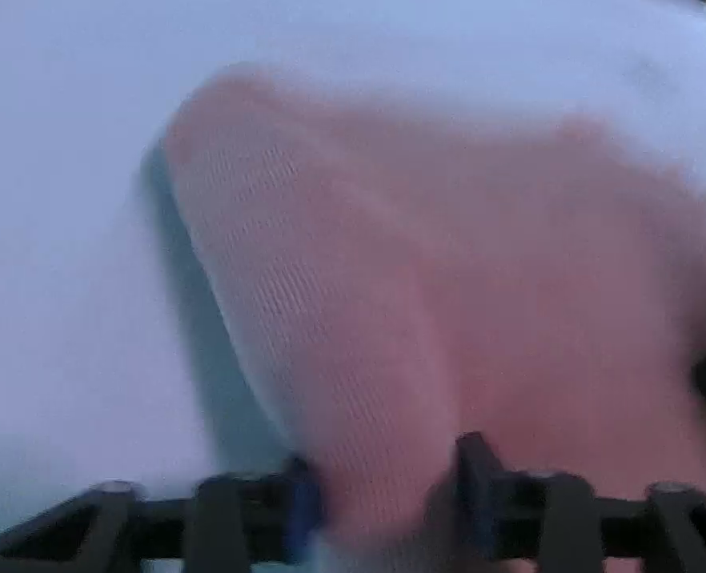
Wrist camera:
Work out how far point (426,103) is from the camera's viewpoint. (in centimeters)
I'd estimate 29.2 centimeters.
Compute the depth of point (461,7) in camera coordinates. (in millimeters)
Approximately 374 millimeters.
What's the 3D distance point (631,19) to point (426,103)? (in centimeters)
Somewhere around 33.0 centimeters.
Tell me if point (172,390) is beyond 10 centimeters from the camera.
Yes.
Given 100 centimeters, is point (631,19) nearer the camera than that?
Yes.
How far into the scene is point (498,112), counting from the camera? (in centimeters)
About 30.8 centimeters.
